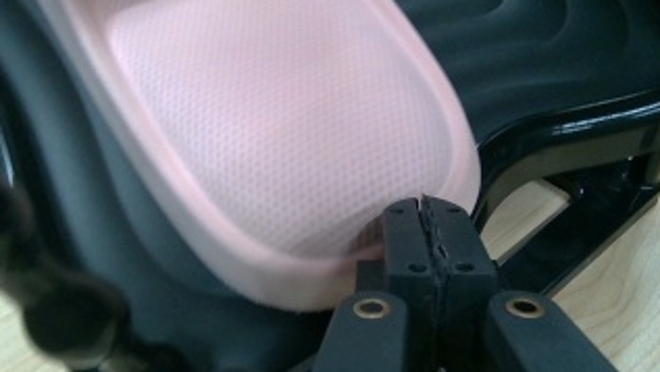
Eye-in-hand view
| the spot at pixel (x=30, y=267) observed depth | 75 millimetres |
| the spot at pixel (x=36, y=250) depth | 75 millimetres |
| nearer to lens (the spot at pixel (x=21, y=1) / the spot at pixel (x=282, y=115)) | The spot at pixel (x=282, y=115) |
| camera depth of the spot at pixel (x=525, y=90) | 178 millimetres |
